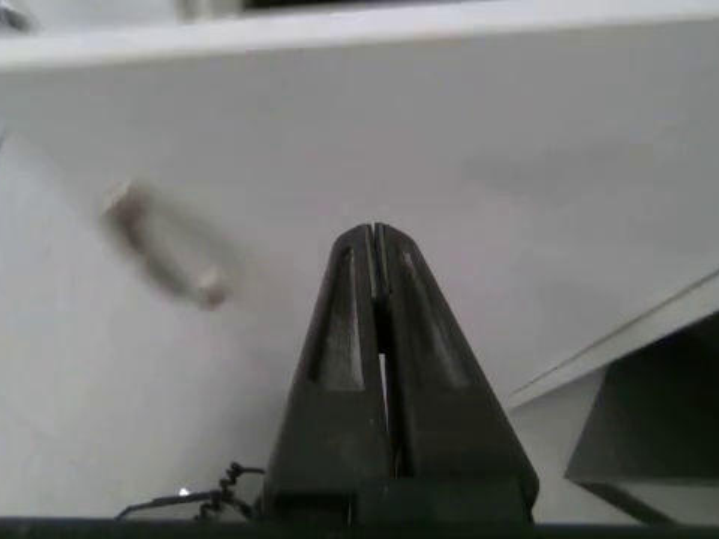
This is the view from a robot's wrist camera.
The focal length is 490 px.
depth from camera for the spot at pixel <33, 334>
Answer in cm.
97.9 cm.
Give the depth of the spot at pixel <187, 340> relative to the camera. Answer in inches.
37.5 in.
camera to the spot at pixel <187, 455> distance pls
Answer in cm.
88.0 cm.
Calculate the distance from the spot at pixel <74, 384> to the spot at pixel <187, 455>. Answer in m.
0.279 m.
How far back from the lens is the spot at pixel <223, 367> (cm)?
92.8 cm.
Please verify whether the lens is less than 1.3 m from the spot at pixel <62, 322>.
Yes.
